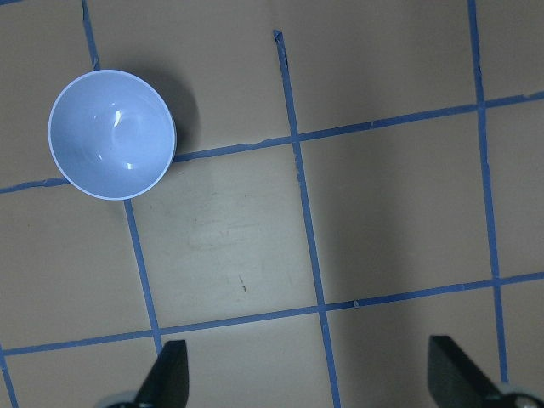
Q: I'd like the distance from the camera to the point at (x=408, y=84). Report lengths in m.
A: 0.50m.
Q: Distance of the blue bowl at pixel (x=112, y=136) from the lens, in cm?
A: It's about 52cm away.
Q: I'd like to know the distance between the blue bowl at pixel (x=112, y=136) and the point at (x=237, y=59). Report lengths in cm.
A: I'd say 19cm.
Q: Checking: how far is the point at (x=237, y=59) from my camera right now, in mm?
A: 507mm or so.
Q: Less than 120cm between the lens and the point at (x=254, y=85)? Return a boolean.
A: True
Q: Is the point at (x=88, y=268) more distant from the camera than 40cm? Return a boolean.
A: True
